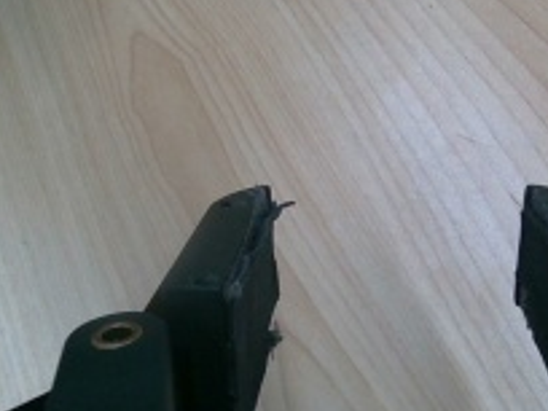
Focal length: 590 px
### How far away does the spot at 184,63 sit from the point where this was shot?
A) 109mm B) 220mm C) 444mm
B)

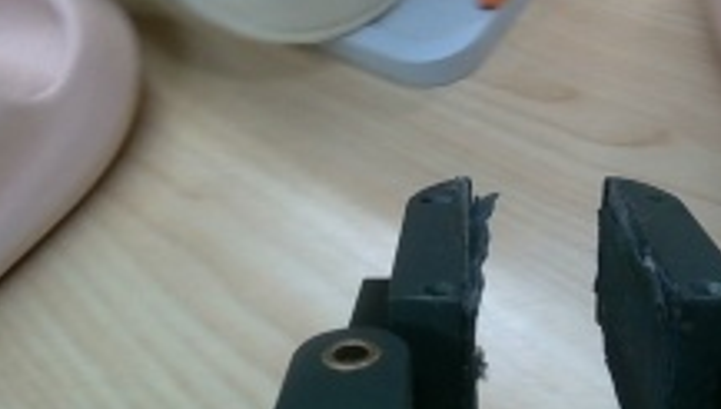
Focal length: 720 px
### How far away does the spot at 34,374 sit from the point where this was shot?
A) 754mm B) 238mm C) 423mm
B)

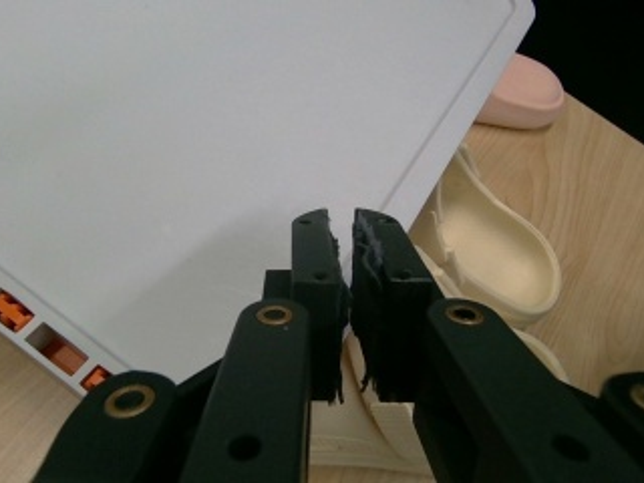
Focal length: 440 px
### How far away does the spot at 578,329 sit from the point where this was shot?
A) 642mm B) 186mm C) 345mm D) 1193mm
C)

